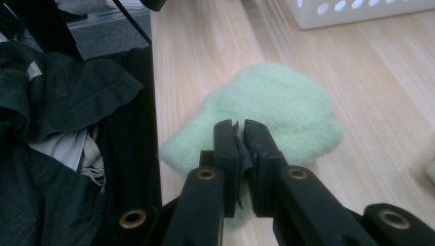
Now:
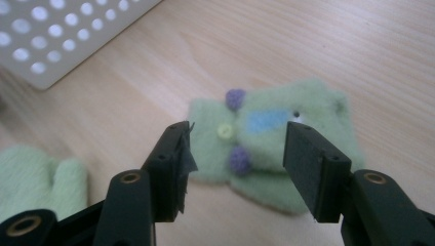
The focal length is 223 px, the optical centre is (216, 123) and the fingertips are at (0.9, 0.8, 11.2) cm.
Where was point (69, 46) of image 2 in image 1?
[355, 4]
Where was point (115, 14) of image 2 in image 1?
out of view
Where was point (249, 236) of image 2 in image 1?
out of view
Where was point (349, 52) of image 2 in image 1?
out of view
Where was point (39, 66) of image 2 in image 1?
[324, 7]
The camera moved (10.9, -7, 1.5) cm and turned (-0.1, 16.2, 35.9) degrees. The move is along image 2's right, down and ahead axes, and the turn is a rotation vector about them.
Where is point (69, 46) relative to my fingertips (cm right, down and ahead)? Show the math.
Match in image 1: (355, 4)
Lens distortion: small
Corrected for the turn = (355, 4) rotated by (0.1, -16.2, -35.9) degrees = (198, -24)
Parallax in x = 198 - 69 = 129 px
Pixels from centre = 198 - 216 = -18 px
Depth = (focal length * move right - pixels from centre * move ahead) / parallax = (223 * 10.9 - (-18) * 1.5) / 129 = (2430.7 - (-27)) / 129 = 2457.7 / 129 = 19.1 cm
Right of the camera ~ -12.7 cm
Down from the camera ~ -6.7 cm
From the fingertips = (right, down, depth) - fingertips = (-12.7, -6.7, 19.1) - (0.9, 0.8, 11.2) = (-13.6, -7.5, 7.9) cm
Between the fingers? no
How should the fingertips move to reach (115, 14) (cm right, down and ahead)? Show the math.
Match in image 1: out of view, so can't triangulate
Estimated depth ~ 20.1 cm
Right of the camera = (x - centre x) * depth / focal length = (115 - 216) * 20.1 / 223 = -9.1 cm
Down from the camera = (y - centre y) * depth / focal length = (14 - 123) * 20.1 / 223 = -9.8 cm
From the fingertips = (right, down, depth) - fingertips = (-9.1, -9.8, 20.1) - (0.9, 0.8, 11.2) = (-10.0, -10.6, 8.9) cm
Between the fingers? no
